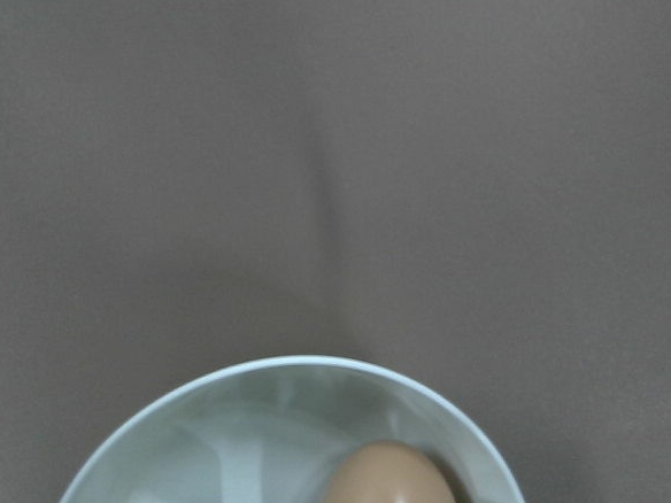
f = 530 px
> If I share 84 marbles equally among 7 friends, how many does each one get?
Each friend gets 12 marbles.
> What is the true 3D distance from the spot at pixel (439,254) to the egg at (390,485)?
7.3 centimetres
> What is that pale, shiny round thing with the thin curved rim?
A bowl
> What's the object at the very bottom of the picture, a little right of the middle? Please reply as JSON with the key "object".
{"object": "egg"}
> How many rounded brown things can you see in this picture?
Just one
> How far from the camera would you say the egg at (390,485) is?
14.1 centimetres
> Can you tell how far the spot at pixel (252,237) is from the camera?
17.3 centimetres
